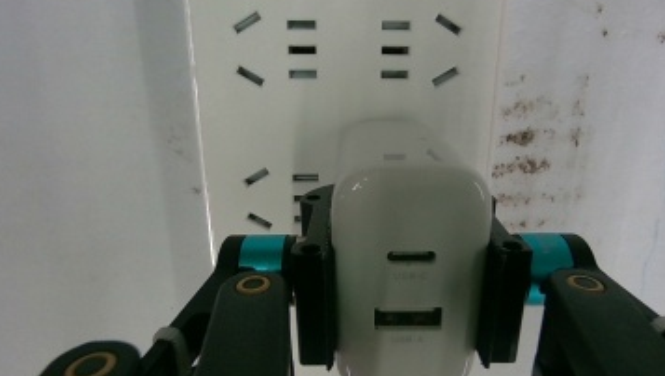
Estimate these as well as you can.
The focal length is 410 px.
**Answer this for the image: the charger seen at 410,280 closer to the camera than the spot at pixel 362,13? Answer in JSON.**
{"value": true}

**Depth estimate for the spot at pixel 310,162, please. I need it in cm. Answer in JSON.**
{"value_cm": 11.8}

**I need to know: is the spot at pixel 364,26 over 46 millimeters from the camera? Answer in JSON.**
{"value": true}

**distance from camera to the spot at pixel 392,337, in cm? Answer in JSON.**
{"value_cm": 8.3}

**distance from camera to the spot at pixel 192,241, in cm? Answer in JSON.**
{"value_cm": 15.5}

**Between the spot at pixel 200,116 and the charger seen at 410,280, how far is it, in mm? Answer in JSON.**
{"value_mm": 74}

